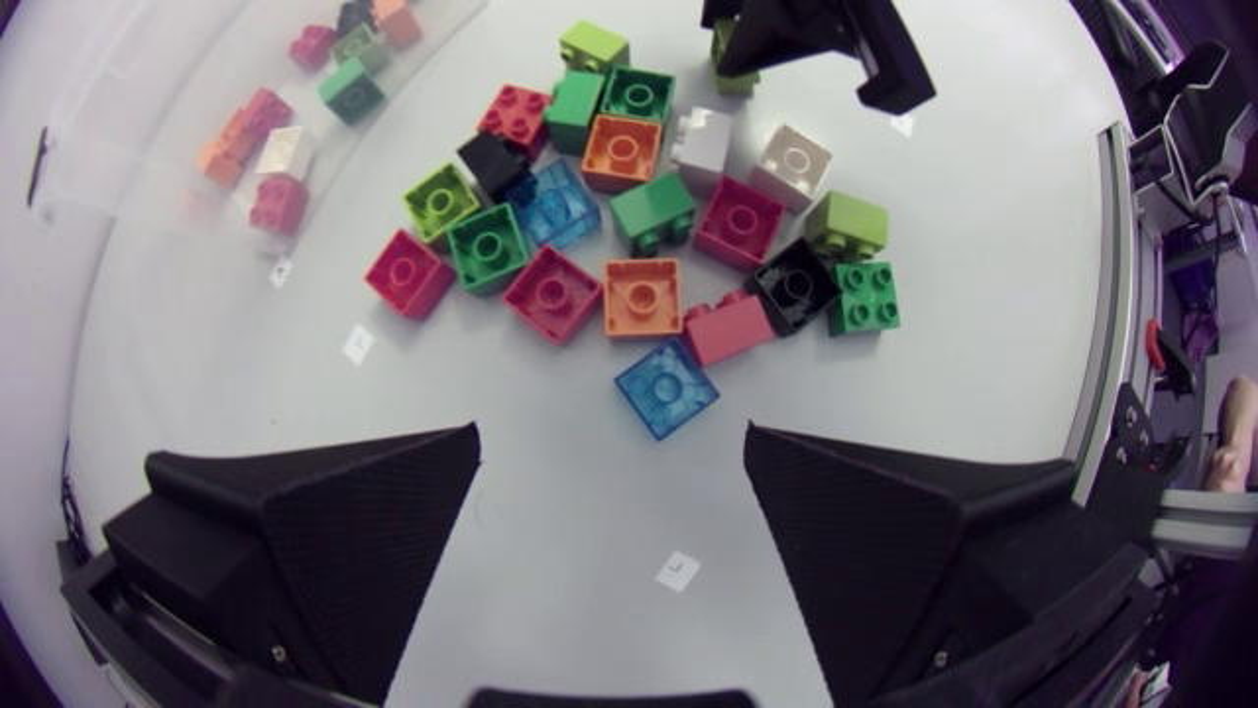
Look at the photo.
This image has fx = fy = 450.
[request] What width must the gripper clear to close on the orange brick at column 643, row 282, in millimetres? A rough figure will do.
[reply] 32
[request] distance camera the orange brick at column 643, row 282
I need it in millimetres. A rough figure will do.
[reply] 183
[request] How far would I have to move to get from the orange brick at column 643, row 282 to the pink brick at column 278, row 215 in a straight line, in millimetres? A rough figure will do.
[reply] 207
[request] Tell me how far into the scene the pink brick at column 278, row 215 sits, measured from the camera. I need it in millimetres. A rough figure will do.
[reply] 197
